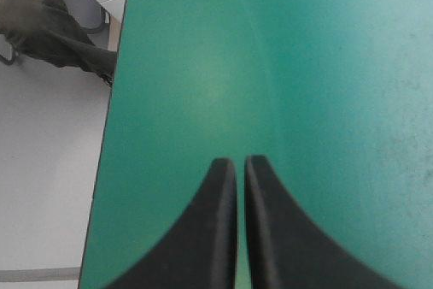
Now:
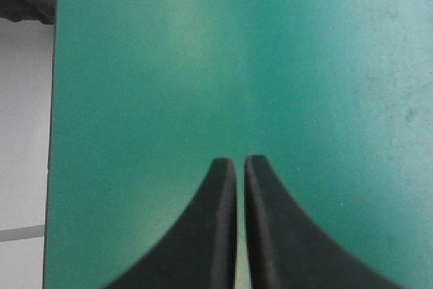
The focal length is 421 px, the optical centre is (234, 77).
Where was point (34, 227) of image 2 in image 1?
[45, 270]
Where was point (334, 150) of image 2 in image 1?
[357, 202]
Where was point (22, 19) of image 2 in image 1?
[66, 65]
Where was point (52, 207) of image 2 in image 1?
[94, 233]
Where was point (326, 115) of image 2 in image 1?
[351, 170]
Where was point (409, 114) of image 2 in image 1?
[427, 175]
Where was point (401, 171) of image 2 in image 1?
[419, 227]
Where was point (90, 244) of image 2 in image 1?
[125, 271]
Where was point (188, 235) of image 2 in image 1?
on the gripper
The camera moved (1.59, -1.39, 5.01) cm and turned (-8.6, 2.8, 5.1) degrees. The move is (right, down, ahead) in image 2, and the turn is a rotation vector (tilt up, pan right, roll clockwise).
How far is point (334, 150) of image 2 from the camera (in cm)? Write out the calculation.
Match in image 1: (357, 202)
Lens distortion: small
Corrected for the turn = (357, 202) rotated by (8.6, -2.8, -5.1) degrees = (339, 125)
Disparity in y = 125 − 150 = -25 px
Pixels from centre = 125 − 77 = 48 px
Depth = (focal length × move down − pixels from centre × move ahead) ÷ disparity = (421 × (-1.39) − 48 × 5.01) ÷ (-25) = (-585.19 − 240.48) ÷ (-25) = -825.67 ÷ (-25) = 33.0 cm
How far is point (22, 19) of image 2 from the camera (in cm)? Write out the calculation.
Match in image 1: (66, 65)
Lens distortion: small
Corrected for the turn = (66, 65) rotated by (8.6, -2.8, -5.1) degrees = (36, 17)
Disparity in x = 36 − 22 = 14 px
Pixels from centre = 36 − 234 = -198 px
Depth = (focal length × move right − pixels from centre × move ahead) ÷ disparity = (421 × 1.59 − (-198) × 5.01) ÷ 14 = (669.39 − (-991.98)) ÷ 14 = 1661.37 ÷ 14 = 118.7 cm
